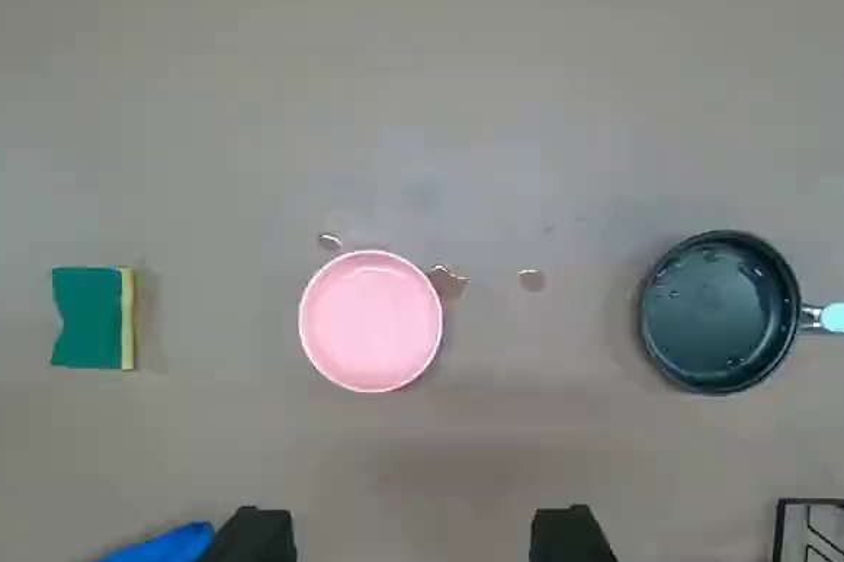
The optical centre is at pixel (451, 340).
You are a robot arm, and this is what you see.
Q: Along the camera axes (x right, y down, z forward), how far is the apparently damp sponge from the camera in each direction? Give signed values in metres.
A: [-0.355, -0.041, 0.553]
